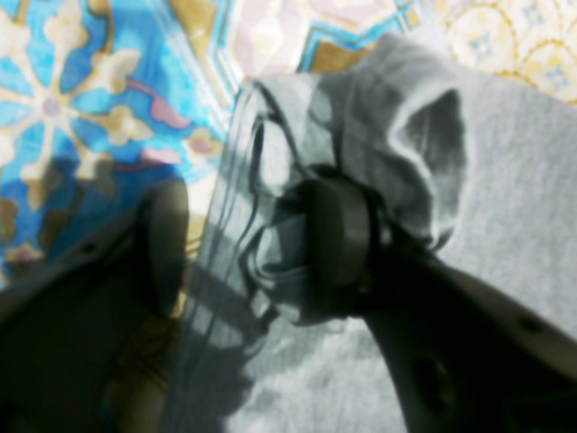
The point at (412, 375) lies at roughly 7.9 cm from the camera.
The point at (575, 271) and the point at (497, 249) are 4.4 cm apart.
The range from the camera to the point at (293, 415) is 12.5 cm.
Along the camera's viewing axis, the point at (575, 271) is 15.0 cm out.
